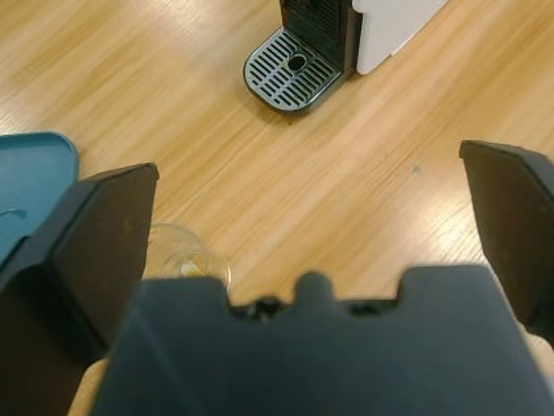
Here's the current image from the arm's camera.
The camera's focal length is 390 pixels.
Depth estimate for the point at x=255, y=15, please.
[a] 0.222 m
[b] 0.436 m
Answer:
b
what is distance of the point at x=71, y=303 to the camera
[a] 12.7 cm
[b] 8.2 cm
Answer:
b
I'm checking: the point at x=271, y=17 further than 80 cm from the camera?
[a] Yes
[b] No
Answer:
b
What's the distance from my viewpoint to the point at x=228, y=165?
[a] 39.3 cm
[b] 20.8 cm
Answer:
a
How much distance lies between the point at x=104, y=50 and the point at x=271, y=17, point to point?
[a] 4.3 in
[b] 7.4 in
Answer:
b
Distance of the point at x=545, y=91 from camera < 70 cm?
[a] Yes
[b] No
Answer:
a
